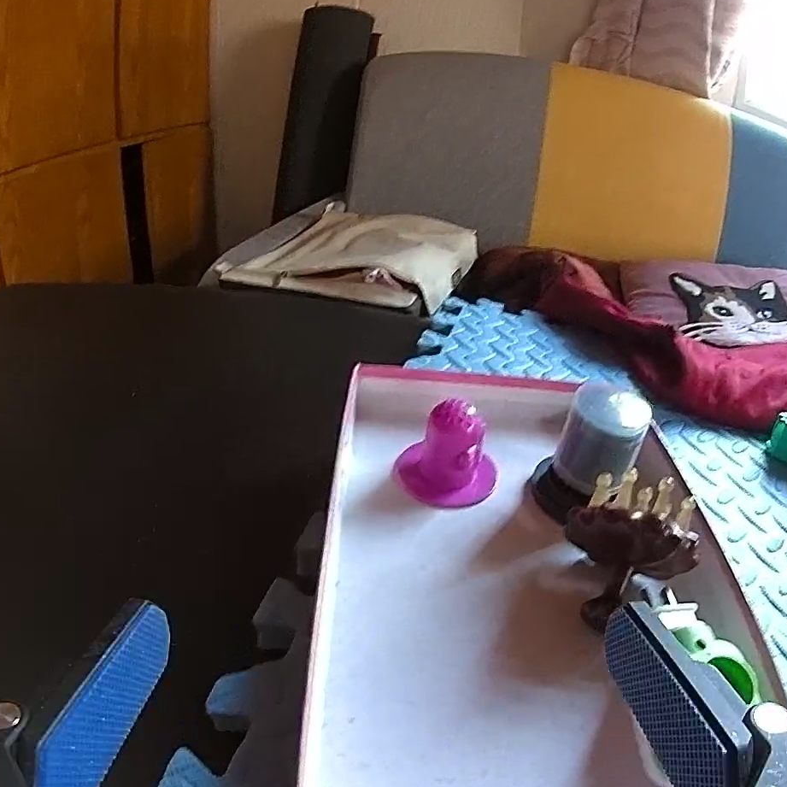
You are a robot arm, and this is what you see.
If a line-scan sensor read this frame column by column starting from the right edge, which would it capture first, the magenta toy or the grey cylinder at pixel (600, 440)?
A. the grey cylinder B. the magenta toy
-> A
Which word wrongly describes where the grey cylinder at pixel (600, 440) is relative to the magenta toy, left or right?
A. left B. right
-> A
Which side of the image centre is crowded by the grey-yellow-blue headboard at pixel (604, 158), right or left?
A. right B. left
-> A
